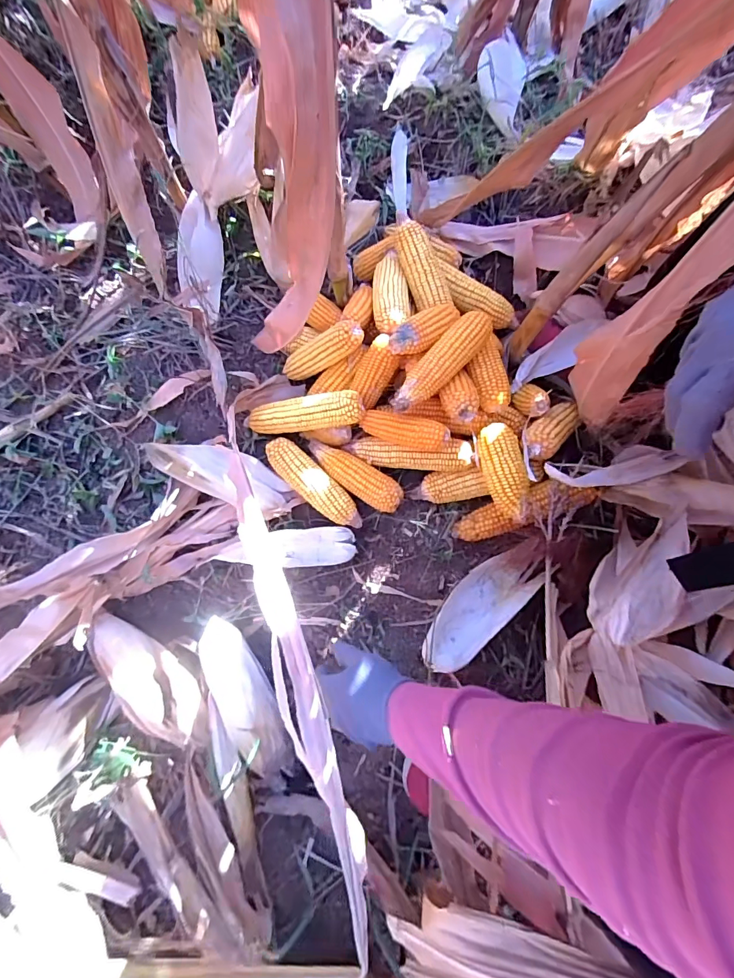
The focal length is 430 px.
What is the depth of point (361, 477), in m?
0.600
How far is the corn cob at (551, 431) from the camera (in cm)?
61.2
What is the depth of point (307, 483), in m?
0.593
